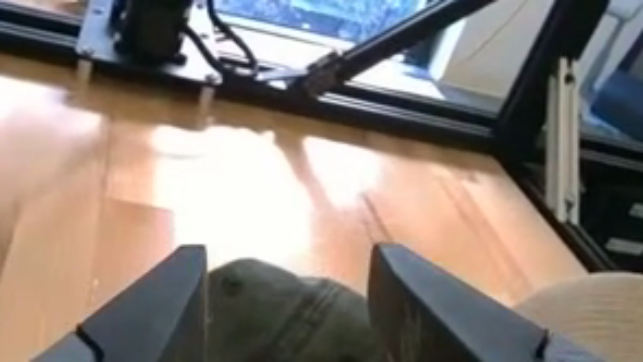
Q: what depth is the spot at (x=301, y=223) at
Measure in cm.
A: About 50cm.
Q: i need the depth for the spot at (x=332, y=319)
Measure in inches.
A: About 12in.
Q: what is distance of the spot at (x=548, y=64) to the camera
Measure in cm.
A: About 69cm.
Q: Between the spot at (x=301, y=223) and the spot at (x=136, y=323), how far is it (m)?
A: About 0.42m.
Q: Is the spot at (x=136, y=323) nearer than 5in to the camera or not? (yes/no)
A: Yes.
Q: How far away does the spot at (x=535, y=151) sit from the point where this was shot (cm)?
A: About 73cm.
